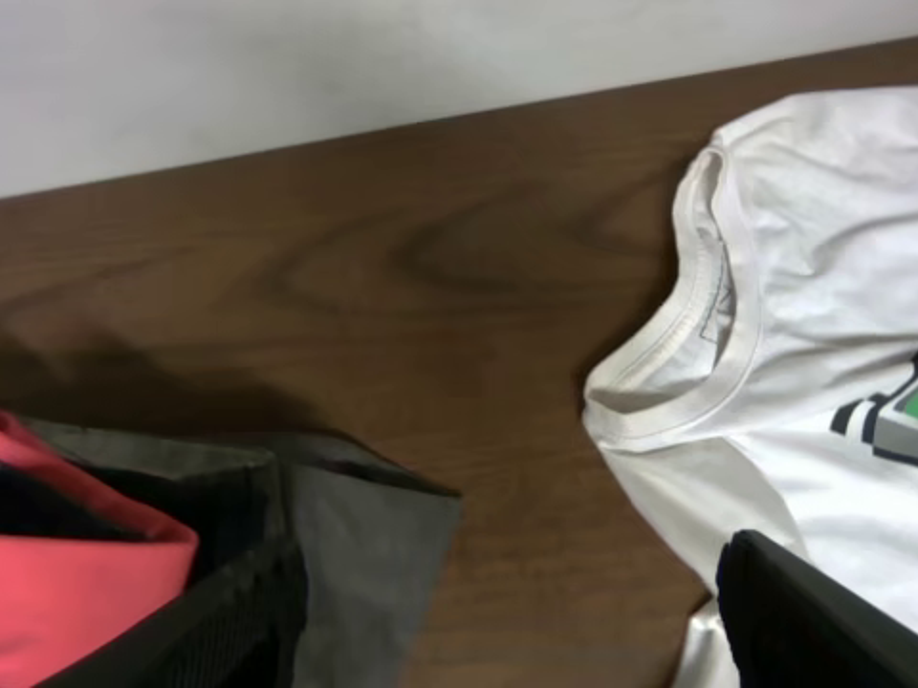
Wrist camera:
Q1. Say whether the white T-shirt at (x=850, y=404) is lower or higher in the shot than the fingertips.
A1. Higher.

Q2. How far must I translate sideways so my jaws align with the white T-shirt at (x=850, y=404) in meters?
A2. Right: 0.194 meters.

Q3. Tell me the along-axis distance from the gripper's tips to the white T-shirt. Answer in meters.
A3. ~0.235 meters.

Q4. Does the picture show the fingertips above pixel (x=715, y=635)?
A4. Yes.

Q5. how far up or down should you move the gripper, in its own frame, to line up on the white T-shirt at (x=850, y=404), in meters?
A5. Down: 0.115 meters.

